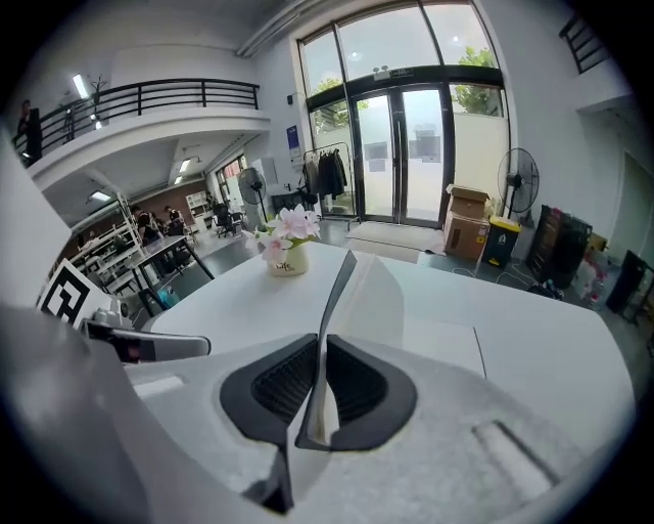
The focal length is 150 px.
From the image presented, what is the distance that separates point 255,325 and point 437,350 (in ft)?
1.084

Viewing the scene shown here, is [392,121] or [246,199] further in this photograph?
[246,199]

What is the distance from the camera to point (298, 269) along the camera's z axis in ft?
1.361

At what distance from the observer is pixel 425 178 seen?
2.126 metres

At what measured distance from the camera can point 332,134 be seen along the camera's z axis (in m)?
2.584

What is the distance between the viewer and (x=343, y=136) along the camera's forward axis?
2.493m

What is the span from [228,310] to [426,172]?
9.867 ft

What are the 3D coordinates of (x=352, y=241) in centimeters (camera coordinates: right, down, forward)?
(44.7, -27.9, 239.7)

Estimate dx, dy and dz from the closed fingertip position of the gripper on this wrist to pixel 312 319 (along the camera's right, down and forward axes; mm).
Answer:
(-15, 65, 181)

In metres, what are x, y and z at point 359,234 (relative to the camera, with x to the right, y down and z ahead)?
(0.603, -0.404, 2.566)

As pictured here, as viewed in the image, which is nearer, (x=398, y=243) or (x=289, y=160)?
(x=398, y=243)

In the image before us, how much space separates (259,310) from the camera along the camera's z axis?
320 millimetres

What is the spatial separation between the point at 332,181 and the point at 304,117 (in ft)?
5.421

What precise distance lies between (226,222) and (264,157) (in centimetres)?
249.4

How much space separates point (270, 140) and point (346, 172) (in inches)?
83.75

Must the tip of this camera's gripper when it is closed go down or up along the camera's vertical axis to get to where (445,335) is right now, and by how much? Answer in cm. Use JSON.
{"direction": "down", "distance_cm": 7.9}

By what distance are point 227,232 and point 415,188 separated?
547.3 cm

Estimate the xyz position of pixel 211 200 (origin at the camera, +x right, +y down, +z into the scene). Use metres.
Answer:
(-4.360, -2.274, 5.030)

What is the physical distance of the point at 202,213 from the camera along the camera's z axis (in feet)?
17.648

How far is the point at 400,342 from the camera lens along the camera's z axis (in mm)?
221

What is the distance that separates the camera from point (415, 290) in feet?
1.042

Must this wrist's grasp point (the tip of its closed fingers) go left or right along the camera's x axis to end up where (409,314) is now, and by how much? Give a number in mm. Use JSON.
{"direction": "right", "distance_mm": 171}

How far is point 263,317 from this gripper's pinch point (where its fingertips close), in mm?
239

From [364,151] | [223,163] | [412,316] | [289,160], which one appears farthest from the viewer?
[223,163]

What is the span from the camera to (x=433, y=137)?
173.4 centimetres

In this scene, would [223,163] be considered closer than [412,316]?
No

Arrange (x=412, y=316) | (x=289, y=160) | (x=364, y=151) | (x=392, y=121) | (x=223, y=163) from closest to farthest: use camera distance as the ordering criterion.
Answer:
(x=412, y=316) < (x=392, y=121) < (x=364, y=151) < (x=289, y=160) < (x=223, y=163)
